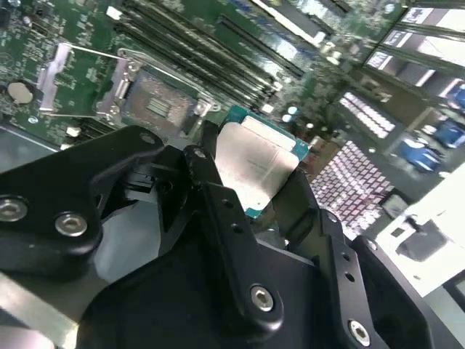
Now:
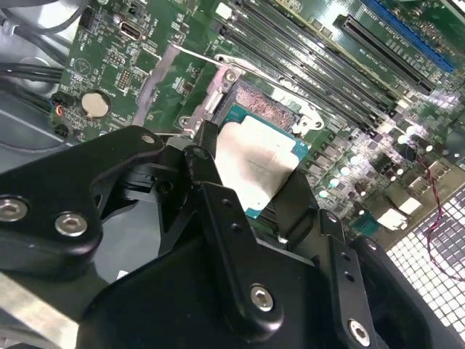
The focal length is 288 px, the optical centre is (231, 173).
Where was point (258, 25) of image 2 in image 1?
[151, 24]
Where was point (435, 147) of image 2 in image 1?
[318, 124]
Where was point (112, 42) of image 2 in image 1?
[28, 39]
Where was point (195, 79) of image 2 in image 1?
[105, 70]
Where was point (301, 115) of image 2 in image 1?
[199, 99]
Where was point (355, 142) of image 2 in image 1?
hidden
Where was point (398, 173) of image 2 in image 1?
hidden
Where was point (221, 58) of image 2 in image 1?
[124, 52]
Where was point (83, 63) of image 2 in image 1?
[6, 57]
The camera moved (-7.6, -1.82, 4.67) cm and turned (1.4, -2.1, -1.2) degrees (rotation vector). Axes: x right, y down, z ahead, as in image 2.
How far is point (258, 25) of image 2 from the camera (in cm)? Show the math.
Same point in image 1: (151, 24)
Lens distortion: small
Corrected for the turn = (151, 24) rotated by (-1.4, 2.1, 1.2) degrees = (166, 33)
Disparity in x = 166 - 258 = -92 px
Pixels from centre = 166 - 231 = -65 px
Depth = (focal length · move right - pixels from centre · move ahead) / disparity = (288 · (-7.6) - (-65) · 4.67) / (-92) = (-2188.8 - (-303.55)) / (-92) = -1885.25 / (-92) = 20.5 cm
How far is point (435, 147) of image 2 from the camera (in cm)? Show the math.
Same point in image 1: (318, 124)
Lens distortion: small
Corrected for the turn = (318, 124) rotated by (-1.4, 2.1, 1.2) degrees = (330, 133)
Disparity in x = 330 - 435 = -105 px
Pixels from centre = 330 - 231 = 99 px
Depth = (focal length · move right - pixels from centre · move ahead) / disparity = (288 · (-7.6) - 99 · 4.67) / (-105) = (-2188.8 - 462.33) / (-105) = -2651.13 / (-105) = 25.2 cm
